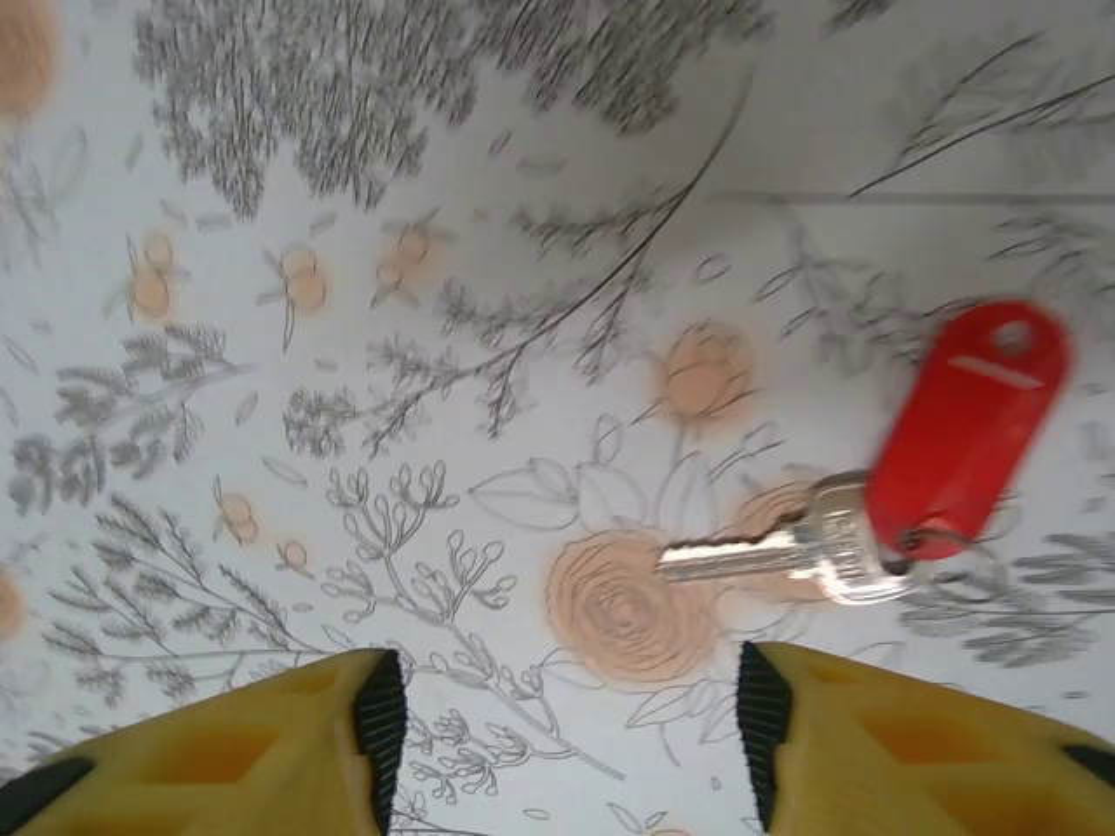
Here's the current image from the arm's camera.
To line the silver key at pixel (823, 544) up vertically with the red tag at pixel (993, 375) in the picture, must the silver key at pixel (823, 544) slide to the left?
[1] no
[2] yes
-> 1
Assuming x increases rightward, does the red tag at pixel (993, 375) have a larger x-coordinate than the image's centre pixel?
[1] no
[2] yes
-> 2
